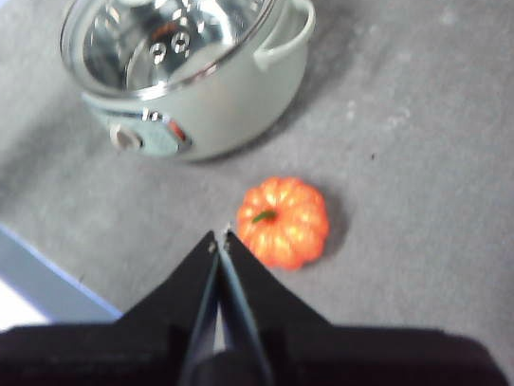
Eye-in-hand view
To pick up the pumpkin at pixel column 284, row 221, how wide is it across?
about 80 mm
